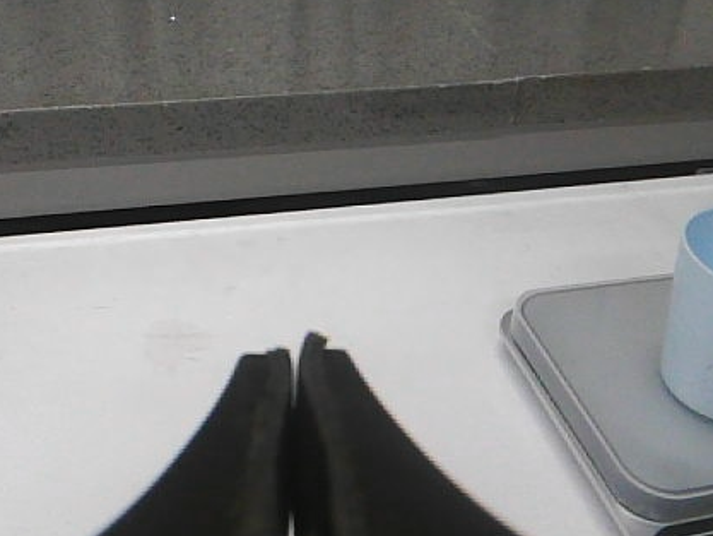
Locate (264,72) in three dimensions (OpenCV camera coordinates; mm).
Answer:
(-65, -137, 578)

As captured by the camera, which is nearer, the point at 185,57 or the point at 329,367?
the point at 329,367

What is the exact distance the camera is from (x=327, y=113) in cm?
56.5

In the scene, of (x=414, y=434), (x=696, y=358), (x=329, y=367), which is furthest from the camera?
(x=414, y=434)

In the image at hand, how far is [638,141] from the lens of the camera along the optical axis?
2.161 feet

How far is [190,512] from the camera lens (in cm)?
7.8

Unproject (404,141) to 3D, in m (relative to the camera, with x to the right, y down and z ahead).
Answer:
(0.034, -0.091, 0.600)

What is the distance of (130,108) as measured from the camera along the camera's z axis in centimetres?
53.0

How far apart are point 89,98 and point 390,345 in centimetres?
25.2

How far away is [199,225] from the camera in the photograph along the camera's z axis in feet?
1.932

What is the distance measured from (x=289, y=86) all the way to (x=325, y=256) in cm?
11.8

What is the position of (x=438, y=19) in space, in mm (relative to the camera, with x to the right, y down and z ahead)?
(66, -201, 675)

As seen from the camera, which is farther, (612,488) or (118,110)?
(118,110)

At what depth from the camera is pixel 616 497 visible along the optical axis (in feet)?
1.308

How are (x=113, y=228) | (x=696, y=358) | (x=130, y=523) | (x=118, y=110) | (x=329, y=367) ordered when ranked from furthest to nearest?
(x=113, y=228) → (x=118, y=110) → (x=696, y=358) → (x=329, y=367) → (x=130, y=523)

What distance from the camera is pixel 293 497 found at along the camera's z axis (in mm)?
108

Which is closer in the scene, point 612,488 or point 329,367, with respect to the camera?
point 329,367

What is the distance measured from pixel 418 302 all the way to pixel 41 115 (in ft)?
0.877

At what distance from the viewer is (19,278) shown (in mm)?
530

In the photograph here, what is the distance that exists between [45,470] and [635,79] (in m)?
0.467

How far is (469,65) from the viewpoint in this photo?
0.603m

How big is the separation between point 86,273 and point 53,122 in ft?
0.327

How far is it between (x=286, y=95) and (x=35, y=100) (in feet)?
0.540
